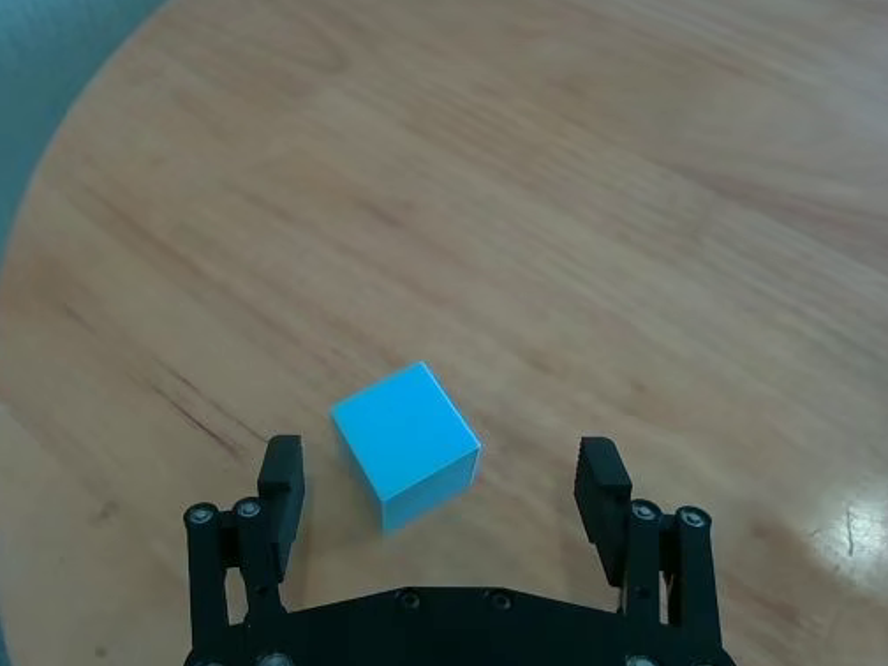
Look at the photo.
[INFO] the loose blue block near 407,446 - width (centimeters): 3
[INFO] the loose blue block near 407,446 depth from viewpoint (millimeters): 180
